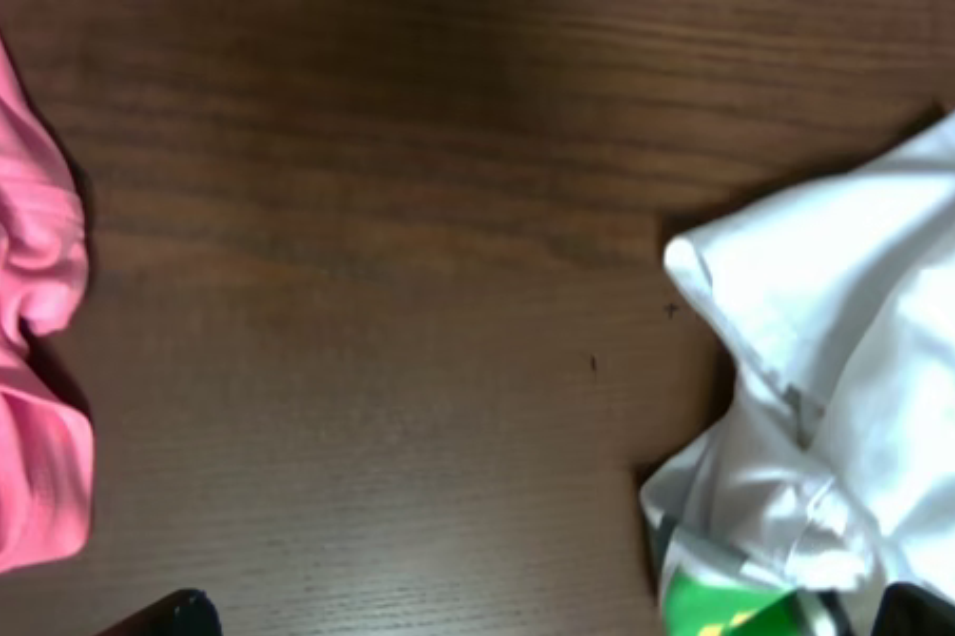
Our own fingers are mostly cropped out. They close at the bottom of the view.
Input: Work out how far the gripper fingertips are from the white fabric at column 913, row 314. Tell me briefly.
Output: Roughly 8.1 inches.
